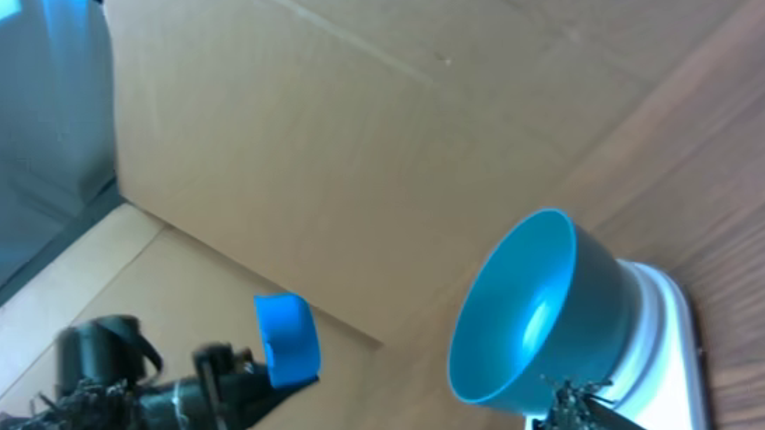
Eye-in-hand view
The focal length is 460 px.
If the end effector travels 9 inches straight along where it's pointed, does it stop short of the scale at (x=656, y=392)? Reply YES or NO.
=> NO
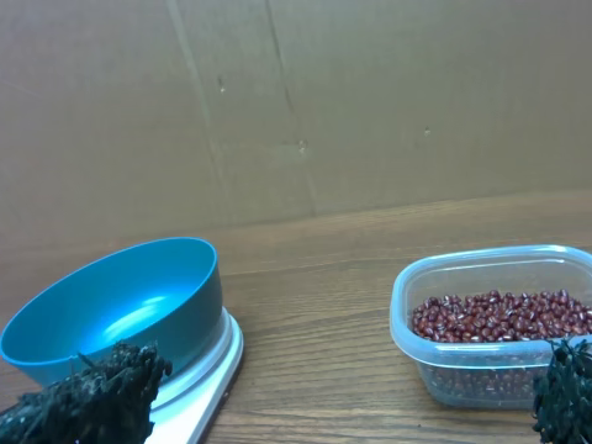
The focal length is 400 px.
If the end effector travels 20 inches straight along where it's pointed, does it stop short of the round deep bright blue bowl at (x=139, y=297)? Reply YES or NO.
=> NO
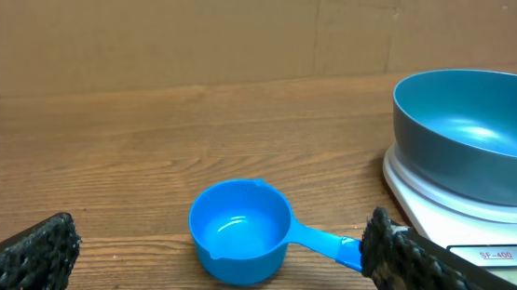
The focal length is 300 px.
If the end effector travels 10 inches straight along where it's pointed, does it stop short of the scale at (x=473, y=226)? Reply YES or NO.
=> NO
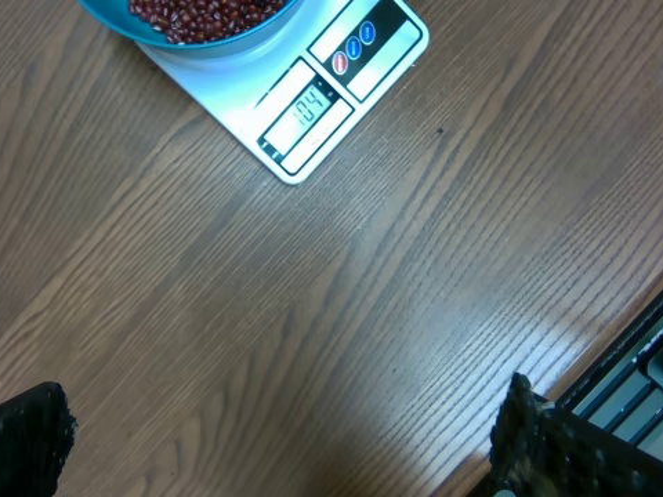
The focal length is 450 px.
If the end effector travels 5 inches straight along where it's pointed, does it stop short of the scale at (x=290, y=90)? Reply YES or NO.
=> YES
